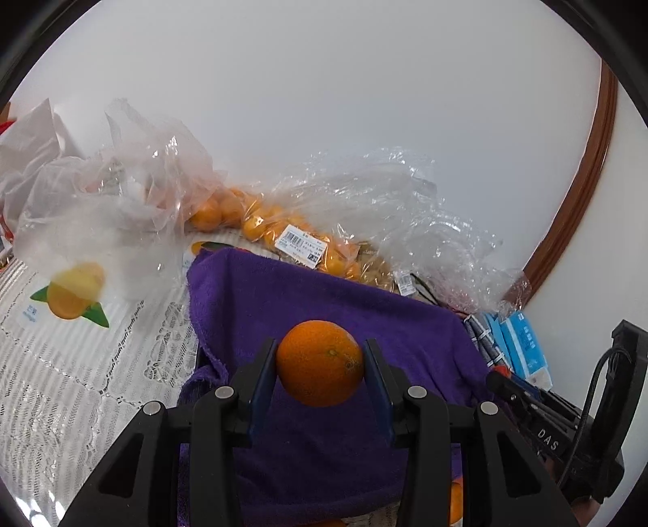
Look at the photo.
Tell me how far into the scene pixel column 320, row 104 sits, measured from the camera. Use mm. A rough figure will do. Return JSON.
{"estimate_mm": 295}
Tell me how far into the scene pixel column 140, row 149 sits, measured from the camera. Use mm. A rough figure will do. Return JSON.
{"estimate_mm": 125}
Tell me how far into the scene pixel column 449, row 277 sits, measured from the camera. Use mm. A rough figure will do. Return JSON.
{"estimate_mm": 427}
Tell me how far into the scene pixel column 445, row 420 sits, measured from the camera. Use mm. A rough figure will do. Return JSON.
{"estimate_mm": 60}
